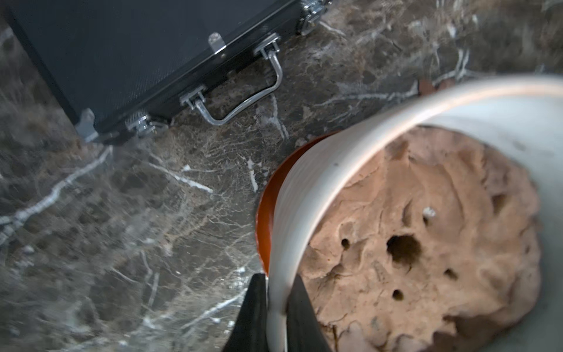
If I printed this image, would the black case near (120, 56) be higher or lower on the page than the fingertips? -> In the image, the black case near (120, 56) appears higher than the fingertips.
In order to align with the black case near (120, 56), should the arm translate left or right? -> Hmm, left.
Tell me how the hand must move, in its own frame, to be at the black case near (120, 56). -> The gripper should go 14.2 cm left, 9.4 cm up and 14.1 cm forward.
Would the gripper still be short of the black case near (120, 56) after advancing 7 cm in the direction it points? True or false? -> True
